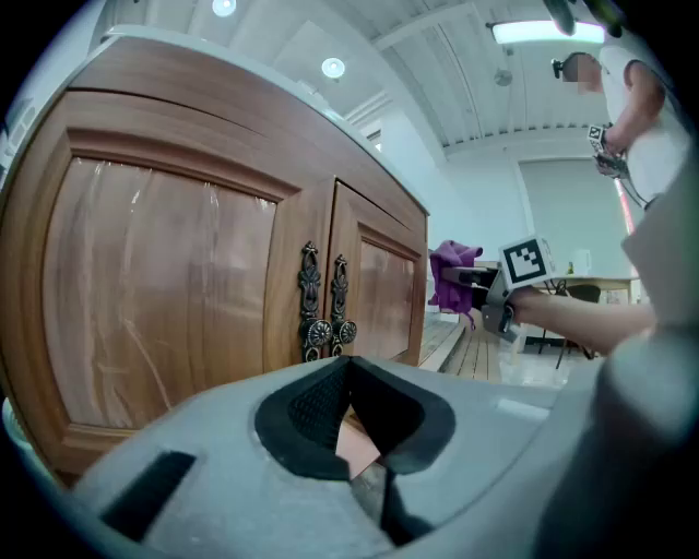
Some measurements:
Check which of the cloth at pixel x=446, y=257 and the handles at pixel x=318, y=332 is farther from the camera.
cloth
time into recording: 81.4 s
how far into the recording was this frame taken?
it was taken 81.4 seconds into the recording.
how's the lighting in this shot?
it's brightly lit indoors by ceiling lights, with dark corners around the fisheye edge.
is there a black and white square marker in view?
yes, there is
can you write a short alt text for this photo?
a fisheye view from a gripper facing a wooden cabinet, with a purple cloth held by another gripper nearby.
